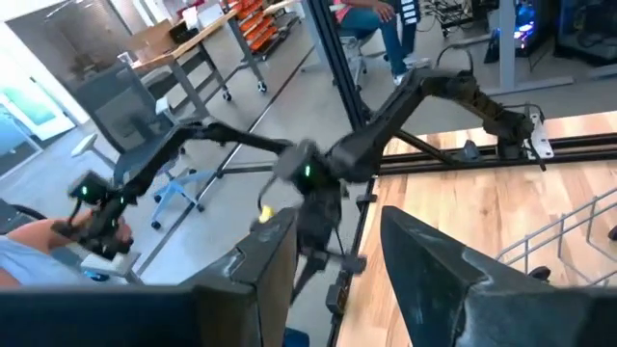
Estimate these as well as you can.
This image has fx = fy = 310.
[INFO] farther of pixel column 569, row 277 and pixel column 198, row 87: Pixel column 198, row 87.
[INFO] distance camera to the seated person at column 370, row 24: 2.82m.
